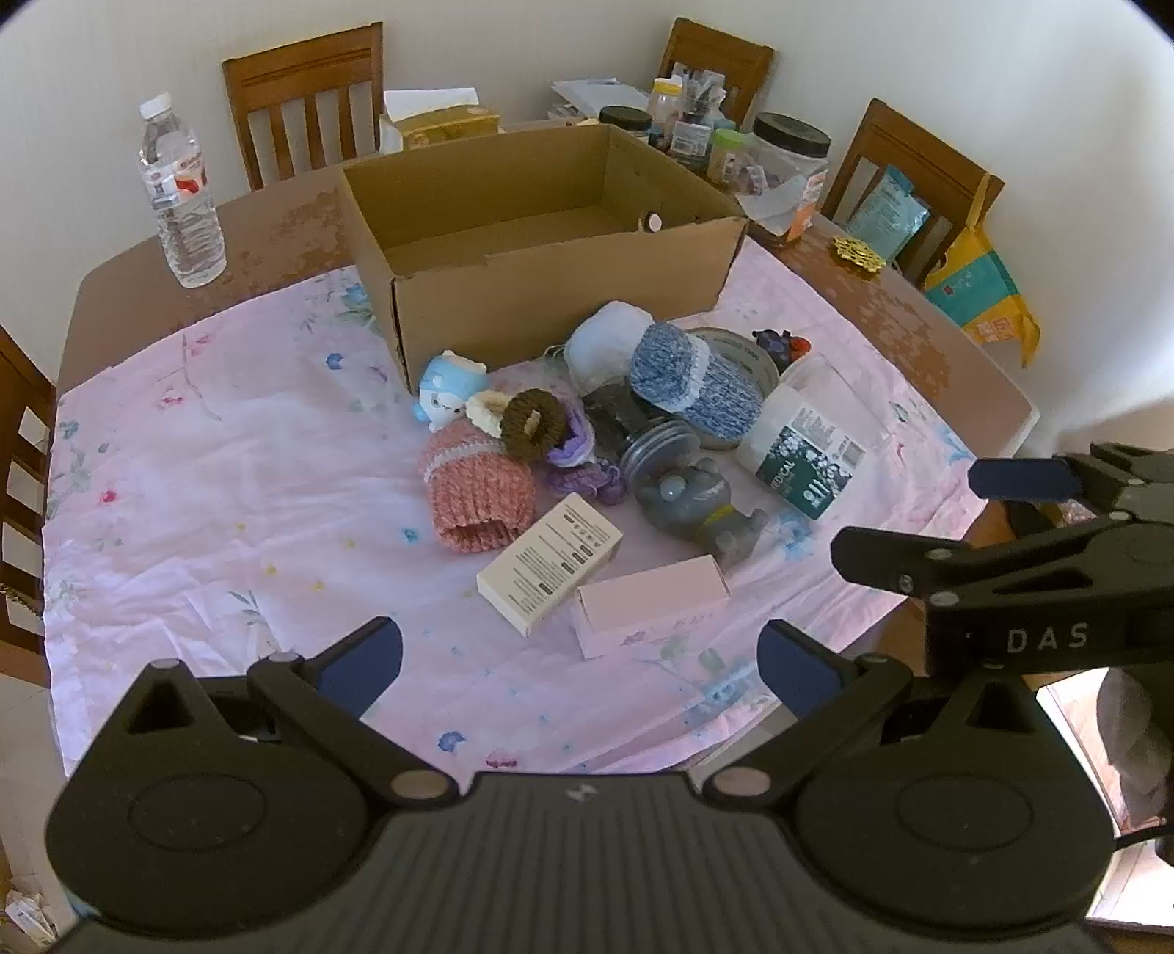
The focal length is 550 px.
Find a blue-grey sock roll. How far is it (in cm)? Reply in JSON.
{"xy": [679, 372], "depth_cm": 29.9}
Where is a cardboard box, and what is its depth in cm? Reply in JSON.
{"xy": [519, 269], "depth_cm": 33.3}
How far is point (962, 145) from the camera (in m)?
0.786
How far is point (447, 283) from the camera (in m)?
0.316
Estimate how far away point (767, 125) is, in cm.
47.5
